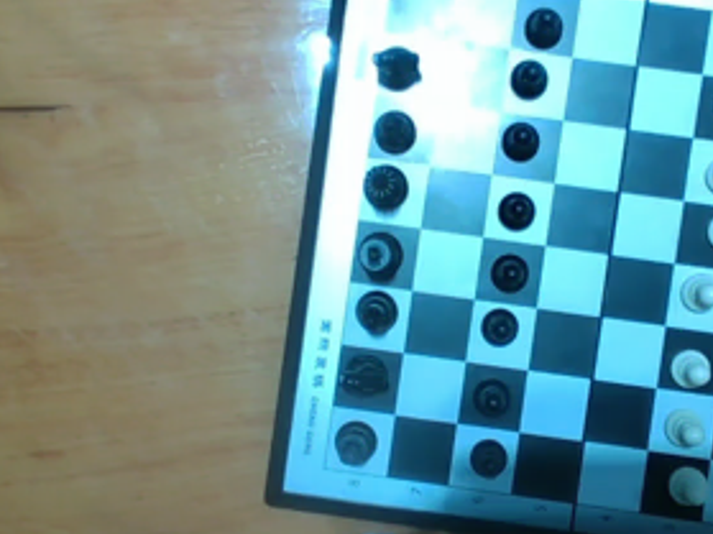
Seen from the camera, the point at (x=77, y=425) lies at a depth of 437 millimeters.
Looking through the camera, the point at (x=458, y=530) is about 413 millimeters away.
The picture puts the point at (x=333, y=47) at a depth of 416 millimeters.
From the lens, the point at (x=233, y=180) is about 430 millimeters away.
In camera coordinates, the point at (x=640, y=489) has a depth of 406 millimeters.
